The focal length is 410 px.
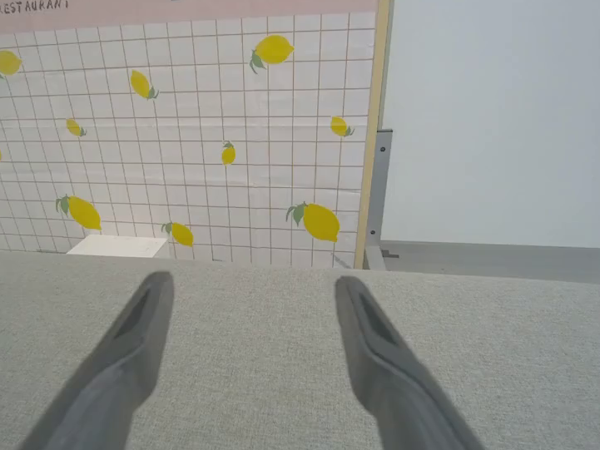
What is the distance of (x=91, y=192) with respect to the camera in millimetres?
943

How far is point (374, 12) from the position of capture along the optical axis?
0.767 m

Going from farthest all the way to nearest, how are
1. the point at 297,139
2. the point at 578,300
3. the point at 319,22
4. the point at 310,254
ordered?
the point at 310,254, the point at 297,139, the point at 319,22, the point at 578,300

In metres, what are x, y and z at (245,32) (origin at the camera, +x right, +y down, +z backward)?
(-0.105, -0.363, -0.787)

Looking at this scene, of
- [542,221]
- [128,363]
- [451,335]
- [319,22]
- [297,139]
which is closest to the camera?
[128,363]

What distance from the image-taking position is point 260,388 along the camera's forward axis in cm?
26.6

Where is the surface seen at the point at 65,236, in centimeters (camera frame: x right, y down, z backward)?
(-61.3, 2.9, -100.2)

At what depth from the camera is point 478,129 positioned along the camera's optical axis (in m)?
0.981

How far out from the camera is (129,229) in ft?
3.203

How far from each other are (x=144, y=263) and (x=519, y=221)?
936 millimetres

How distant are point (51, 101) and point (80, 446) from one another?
1.004 metres

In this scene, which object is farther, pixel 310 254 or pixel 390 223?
pixel 390 223

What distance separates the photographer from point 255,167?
88.9cm

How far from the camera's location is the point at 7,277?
15.47 inches

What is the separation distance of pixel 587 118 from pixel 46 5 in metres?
1.148

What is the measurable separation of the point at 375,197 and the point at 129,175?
0.585 metres

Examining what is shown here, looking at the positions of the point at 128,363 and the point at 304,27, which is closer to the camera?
the point at 128,363

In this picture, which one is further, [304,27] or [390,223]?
[390,223]

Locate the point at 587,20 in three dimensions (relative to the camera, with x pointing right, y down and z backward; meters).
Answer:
(0.554, -0.397, -0.887)

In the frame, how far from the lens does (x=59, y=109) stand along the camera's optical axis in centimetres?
86.4

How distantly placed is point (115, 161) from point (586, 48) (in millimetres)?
1010

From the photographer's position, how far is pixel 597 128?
967 millimetres

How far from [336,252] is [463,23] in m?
0.530
